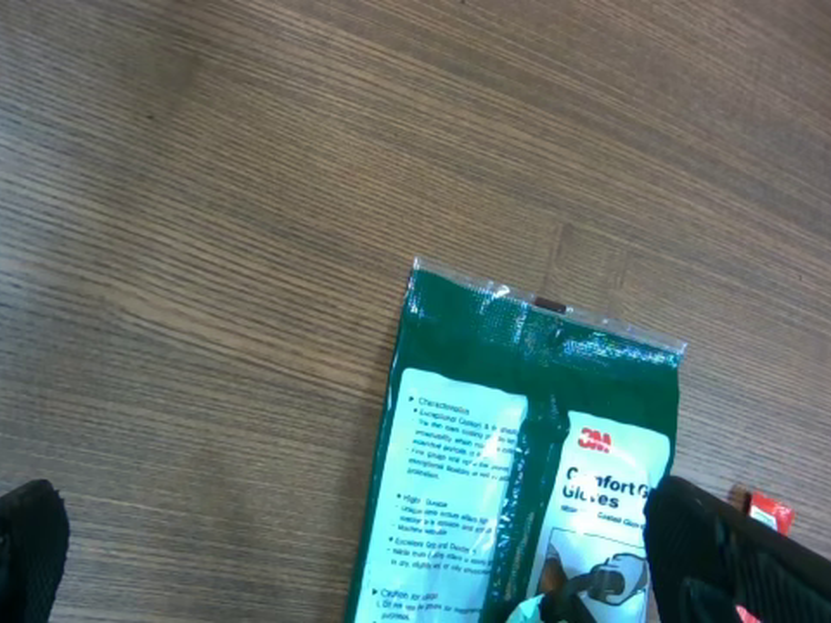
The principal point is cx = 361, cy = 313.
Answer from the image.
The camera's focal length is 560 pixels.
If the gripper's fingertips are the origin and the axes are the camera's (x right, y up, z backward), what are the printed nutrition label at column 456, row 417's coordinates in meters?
(0.037, -0.005, -0.116)

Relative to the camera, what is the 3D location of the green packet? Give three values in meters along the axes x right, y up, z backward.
(0.064, -0.053, -0.218)

